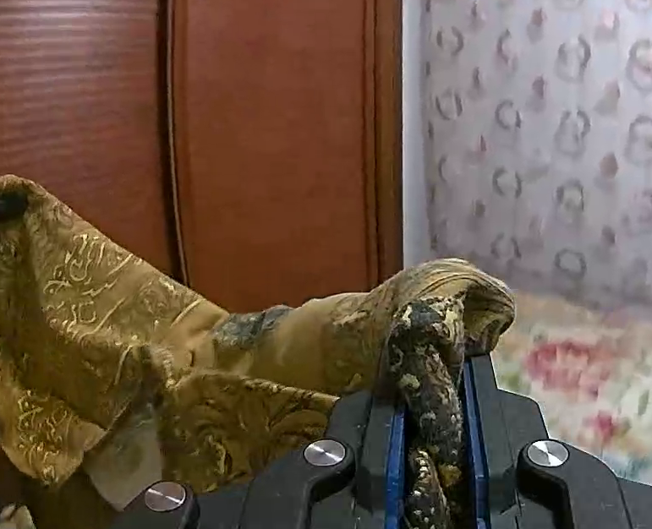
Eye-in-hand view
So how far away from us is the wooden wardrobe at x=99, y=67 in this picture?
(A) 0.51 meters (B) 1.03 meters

(B)

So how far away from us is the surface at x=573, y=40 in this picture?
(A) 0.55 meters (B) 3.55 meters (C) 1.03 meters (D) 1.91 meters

(D)

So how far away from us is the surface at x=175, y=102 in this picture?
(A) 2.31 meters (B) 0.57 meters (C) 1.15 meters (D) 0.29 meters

(C)

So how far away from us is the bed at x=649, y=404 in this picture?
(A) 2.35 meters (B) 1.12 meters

(B)

